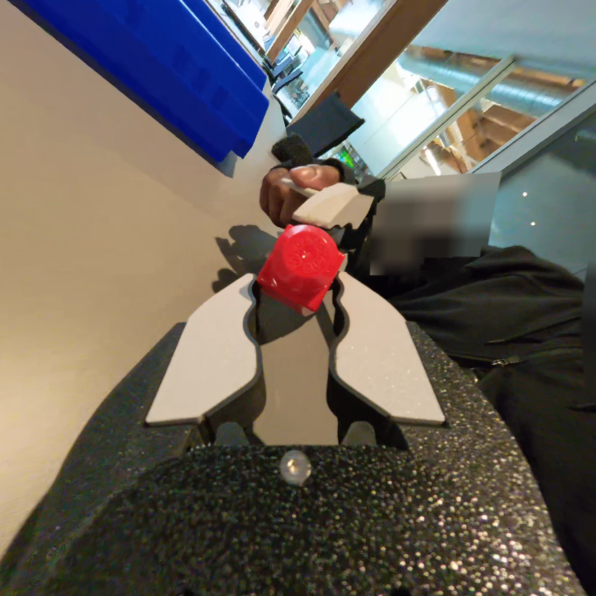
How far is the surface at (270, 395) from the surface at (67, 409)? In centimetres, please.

My estimate is 11.7 centimetres.

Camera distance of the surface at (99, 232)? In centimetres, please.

Maybe 16.1 centimetres.

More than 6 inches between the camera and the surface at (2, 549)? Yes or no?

no

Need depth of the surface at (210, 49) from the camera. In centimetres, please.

Estimated at 25.7 centimetres.

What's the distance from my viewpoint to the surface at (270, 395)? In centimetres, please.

It's 19.0 centimetres away.

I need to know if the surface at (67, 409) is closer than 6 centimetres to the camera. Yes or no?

no

